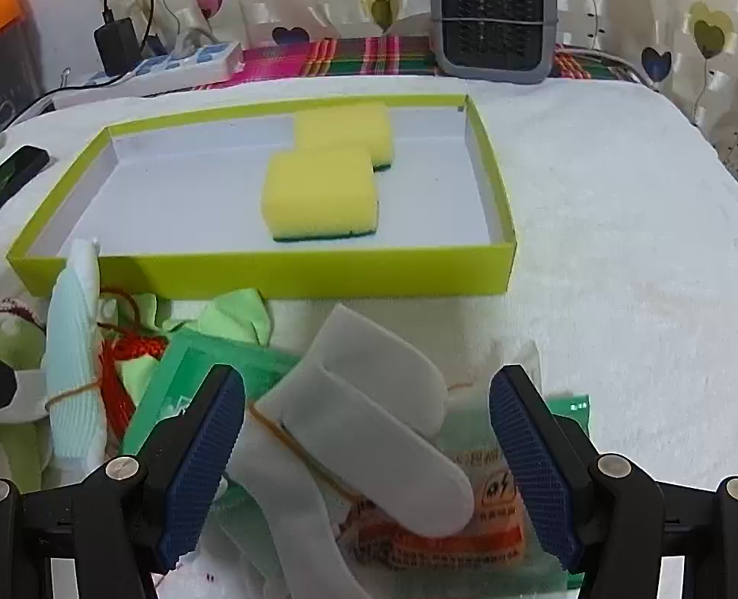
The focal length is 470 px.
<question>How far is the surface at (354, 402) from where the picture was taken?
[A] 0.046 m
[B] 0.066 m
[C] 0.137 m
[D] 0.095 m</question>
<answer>C</answer>
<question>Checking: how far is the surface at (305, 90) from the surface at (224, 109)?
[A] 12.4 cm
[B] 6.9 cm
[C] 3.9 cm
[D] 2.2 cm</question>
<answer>A</answer>
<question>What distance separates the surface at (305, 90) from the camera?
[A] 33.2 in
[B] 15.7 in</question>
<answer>B</answer>
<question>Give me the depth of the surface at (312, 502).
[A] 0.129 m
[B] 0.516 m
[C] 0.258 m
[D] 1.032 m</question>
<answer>A</answer>
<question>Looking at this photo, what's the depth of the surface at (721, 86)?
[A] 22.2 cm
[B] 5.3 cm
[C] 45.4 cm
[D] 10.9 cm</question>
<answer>C</answer>
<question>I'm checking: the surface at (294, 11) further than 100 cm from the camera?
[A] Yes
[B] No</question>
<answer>B</answer>
